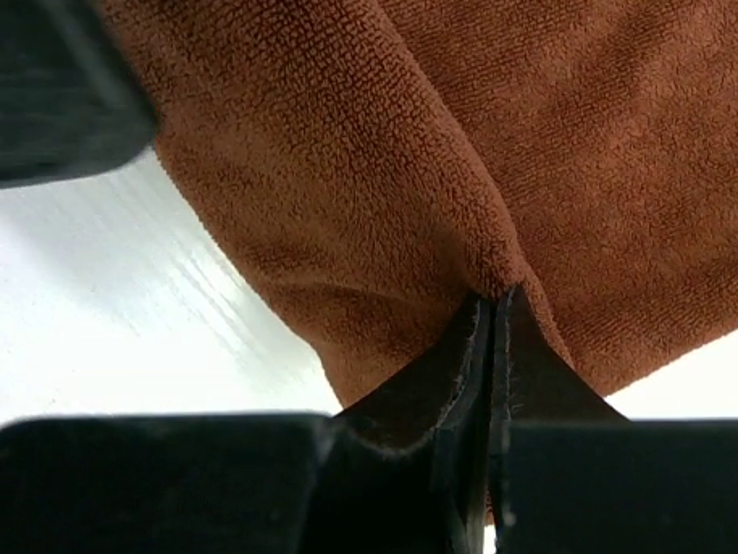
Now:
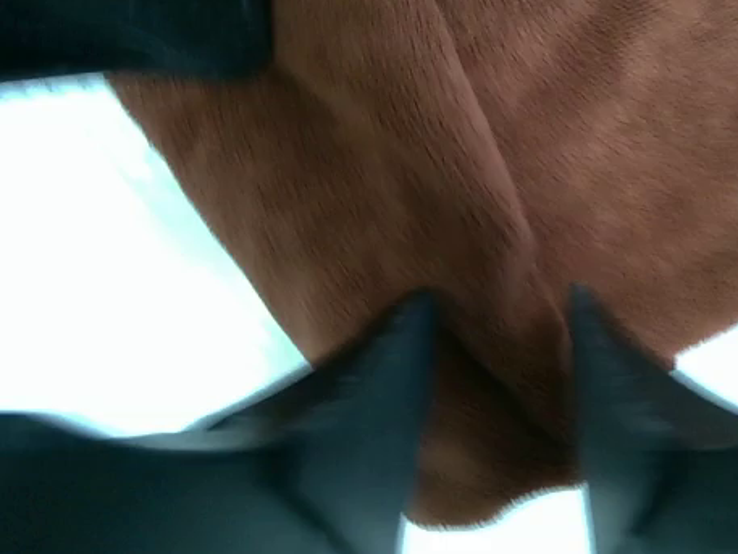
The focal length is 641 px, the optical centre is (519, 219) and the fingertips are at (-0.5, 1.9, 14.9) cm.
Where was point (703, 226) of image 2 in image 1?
[704, 235]
